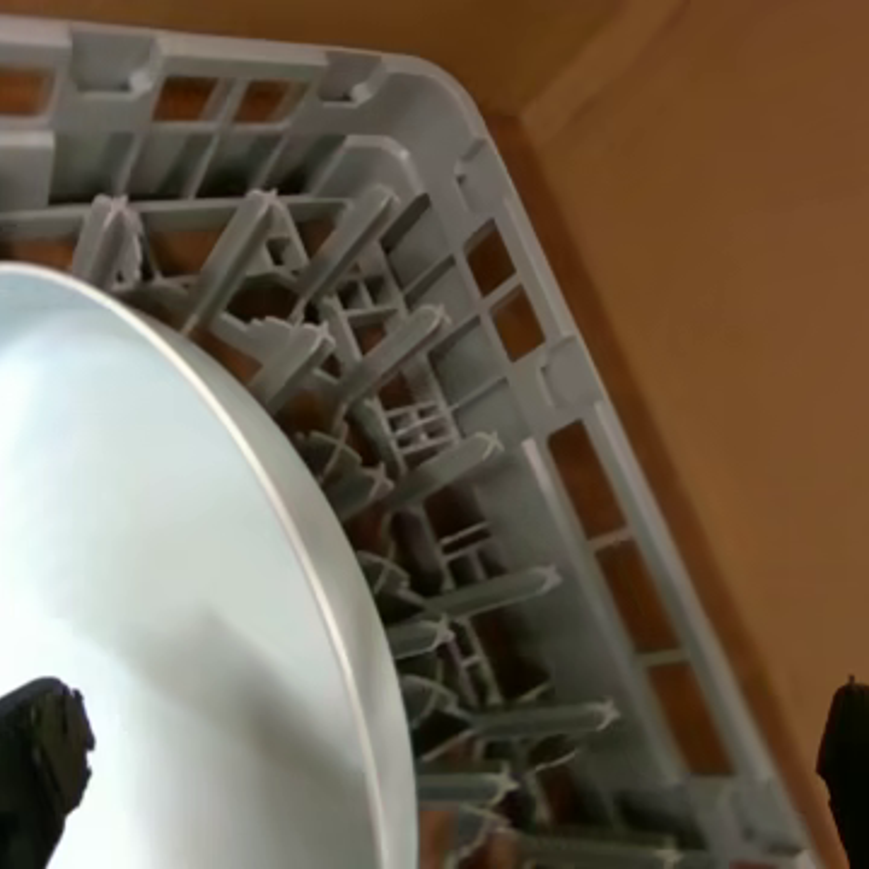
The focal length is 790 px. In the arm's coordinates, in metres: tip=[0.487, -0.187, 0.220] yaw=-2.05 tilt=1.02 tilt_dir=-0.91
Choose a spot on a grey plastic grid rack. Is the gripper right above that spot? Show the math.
Grey plastic grid rack: at (343, 194)
Going straight down, the gripper lands at: (378, 732)
Gap right in the picture ~ 0.059 m (measured parallel to the ground, though from here the point appears left of the landing spot)
Gap up in the picture ~ 0.256 m
Picture right, in the arm's axes = (cos(yaw), sin(yaw)) = (cos(-2.05), sin(-2.05)) = (-0.461, -0.887)
Picture up, in the arm's axes = (-sin(yaw), cos(yaw)) = (0.887, -0.461)
Move = gap right * picture right + gap up * picture up = 0.059 * (-0.461, -0.887) + 0.256 * (0.887, -0.461) = (0.200, -0.170) m
Target = tip + move = (0.487, -0.187) + (0.200, -0.170) = (0.687, -0.357) m
Length of the move = sqrt(0.200**2 + (-0.170)**2) = 0.262 m
Lined up (within 0.02 m)? 0.262 >= 0.02, so no
